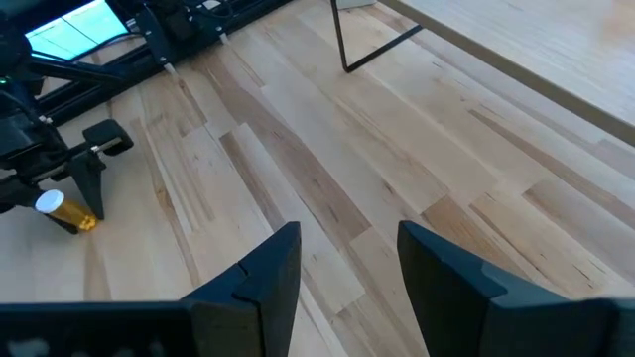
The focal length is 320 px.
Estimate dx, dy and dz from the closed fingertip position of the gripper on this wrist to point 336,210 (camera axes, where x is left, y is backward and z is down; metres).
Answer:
(-0.003, -0.237, 0.016)

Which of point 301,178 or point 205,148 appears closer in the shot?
point 301,178

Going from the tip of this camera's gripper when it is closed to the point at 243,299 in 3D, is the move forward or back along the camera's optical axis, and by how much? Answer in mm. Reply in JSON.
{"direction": "back", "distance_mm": 51}

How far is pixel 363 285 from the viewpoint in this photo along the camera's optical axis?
300 mm

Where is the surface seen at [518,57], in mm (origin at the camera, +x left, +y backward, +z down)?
(-133, -217, -83)

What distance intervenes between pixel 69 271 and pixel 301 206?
27.9 centimetres

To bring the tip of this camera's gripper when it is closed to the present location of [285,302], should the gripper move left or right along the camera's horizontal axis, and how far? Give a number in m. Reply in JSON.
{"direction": "left", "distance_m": 0.020}

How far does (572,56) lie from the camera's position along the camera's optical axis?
0.210 meters

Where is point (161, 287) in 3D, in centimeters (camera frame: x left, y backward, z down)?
(17.1, -33.6, 11.4)

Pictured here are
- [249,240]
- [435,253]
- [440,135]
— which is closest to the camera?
[435,253]

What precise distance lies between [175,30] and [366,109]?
0.361 m

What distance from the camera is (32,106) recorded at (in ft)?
1.297

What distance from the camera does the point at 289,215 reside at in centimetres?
35.4

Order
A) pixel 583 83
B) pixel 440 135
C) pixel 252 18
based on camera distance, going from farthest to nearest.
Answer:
pixel 252 18, pixel 440 135, pixel 583 83

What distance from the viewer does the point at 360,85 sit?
0.442 meters

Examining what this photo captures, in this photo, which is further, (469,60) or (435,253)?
(469,60)

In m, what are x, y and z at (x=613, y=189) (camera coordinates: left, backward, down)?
(-0.276, -0.304, 0.011)

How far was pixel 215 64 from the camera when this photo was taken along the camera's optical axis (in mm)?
532

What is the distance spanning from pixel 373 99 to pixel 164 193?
295 mm

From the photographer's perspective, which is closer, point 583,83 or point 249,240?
point 583,83

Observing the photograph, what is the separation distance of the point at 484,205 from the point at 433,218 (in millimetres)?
52

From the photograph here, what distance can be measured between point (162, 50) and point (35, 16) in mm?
426

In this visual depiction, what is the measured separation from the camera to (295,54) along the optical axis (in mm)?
508

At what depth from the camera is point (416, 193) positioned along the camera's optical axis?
1.114 feet

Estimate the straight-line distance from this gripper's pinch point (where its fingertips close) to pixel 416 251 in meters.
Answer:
0.025

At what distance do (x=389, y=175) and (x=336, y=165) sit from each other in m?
0.062

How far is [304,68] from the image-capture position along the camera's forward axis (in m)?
0.484
